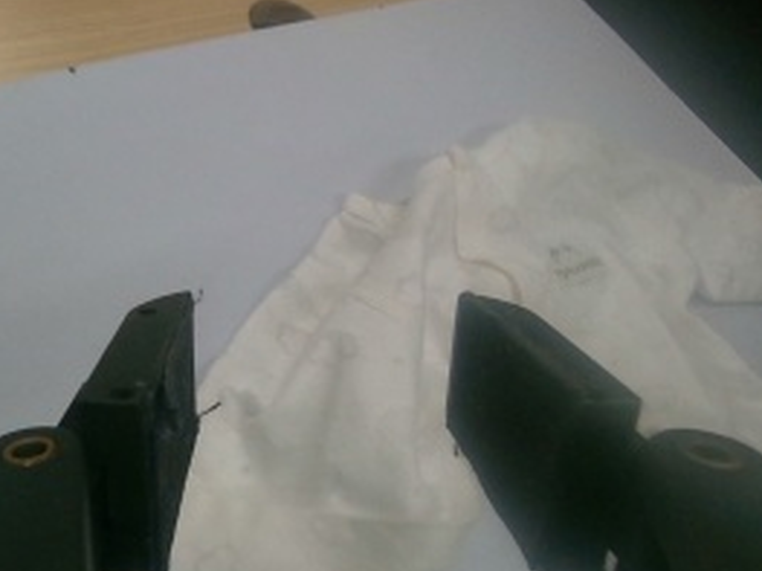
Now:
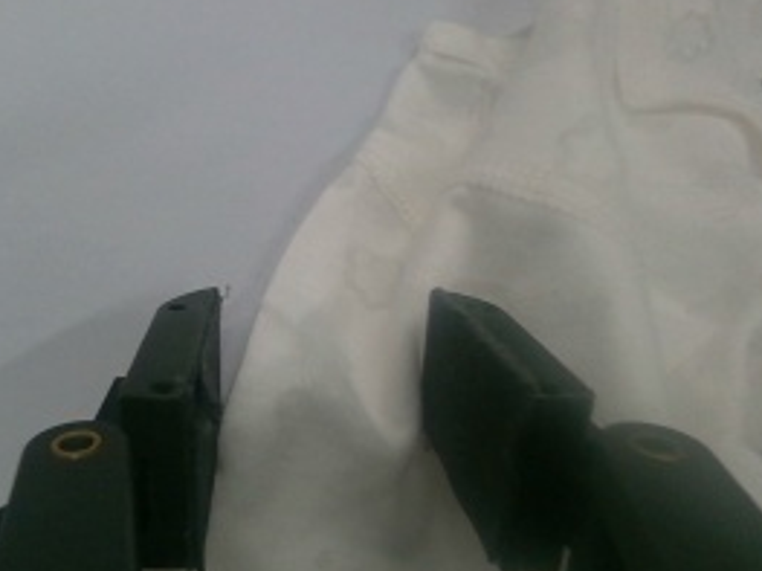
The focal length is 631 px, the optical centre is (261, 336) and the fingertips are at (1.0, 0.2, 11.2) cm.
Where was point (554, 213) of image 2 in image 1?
[390, 318]
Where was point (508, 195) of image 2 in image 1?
[370, 305]
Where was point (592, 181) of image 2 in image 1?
[409, 305]
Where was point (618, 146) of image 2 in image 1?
[427, 288]
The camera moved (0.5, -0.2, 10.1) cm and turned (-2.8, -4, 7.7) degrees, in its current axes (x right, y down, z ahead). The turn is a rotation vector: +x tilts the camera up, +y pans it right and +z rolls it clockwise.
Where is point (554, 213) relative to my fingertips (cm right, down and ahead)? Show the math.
Match in image 1: (390, 318)
Lens distortion: small
With the camera's turn undone = (390, 318) rotated by (2.8, 4, -7.7) degrees = (431, 266)
Shift in x = 431 - 554 = -123 px
Pixels from centre = 431 - 261 = 170 px
Depth = (focal length * move right - pixels from centre * move ahead) / shift = (631 * 0.5 - 170 * 10.1) / (-123) = (315.5 - 1717) / (-123) = -1401.5 / (-123) = 11.4 cm
Right of the camera = (x - centre x) * depth / focal length = (554 - 261) * 11.4 / 631 = 5.3 cm
Down from the camera = (y - centre y) * depth / focal length = (213 - 336) * 11.4 / 631 = -2.2 cm
From the fingertips = (right, down, depth) - fingertips = (5.3, -2.2, 11.4) - (1.0, 0.2, 11.2) = (4.3, -2.4, 0.2) cm
Between the fingers? no
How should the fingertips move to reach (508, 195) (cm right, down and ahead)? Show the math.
Match in image 1: (370, 305)
Lens distortion: small
With the camera's turn undone = (370, 305) rotated by (2.8, 4, -7.7) degrees = (409, 256)
Shift in x = 409 - 508 = -99 px
Pixels from centre = 409 - 261 = 148 px
Depth = (focal length * move right - pixels from centre * move ahead) / shift = (631 * 0.5 - 148 * 10.1) / (-99) = (315.5 - 1494.8) / (-99) = -1179.3 / (-99) = 11.9 cm
Right of the camera = (x - centre x) * depth / focal length = (508 - 261) * 11.9 / 631 = 4.7 cm
Down from the camera = (y - centre y) * depth / focal length = (195 - 336) * 11.9 / 631 = -2.7 cm
From the fingertips = (right, down, depth) - fingertips = (4.7, -2.7, 11.9) - (1.0, 0.2, 11.2) = (3.7, -2.9, 0.7) cm
Between the fingers? no
